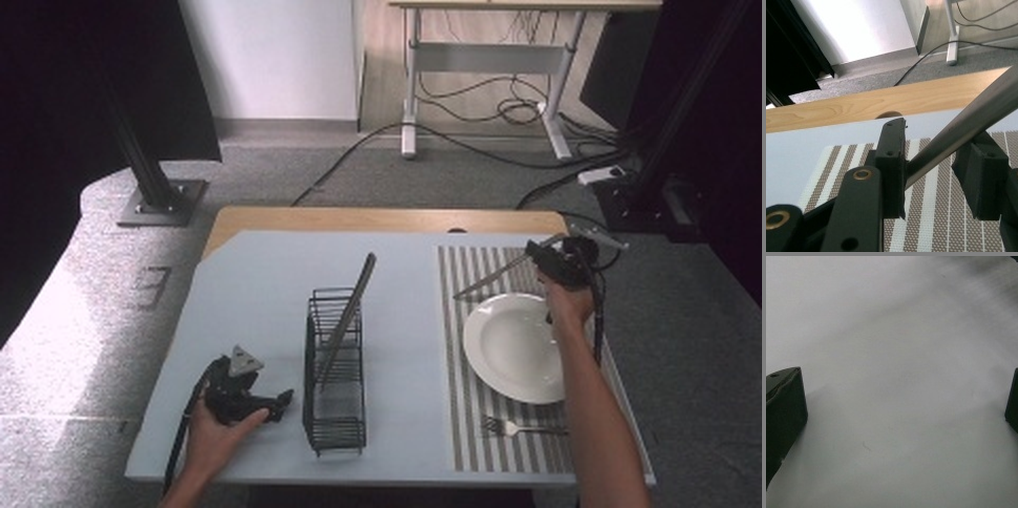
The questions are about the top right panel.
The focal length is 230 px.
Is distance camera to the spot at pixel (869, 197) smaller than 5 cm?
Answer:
no
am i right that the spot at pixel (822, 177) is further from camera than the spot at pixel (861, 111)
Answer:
no
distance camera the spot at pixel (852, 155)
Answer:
27.2 cm
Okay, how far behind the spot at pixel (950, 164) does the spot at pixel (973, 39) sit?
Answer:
139.2 cm
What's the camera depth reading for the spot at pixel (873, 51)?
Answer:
182.5 cm
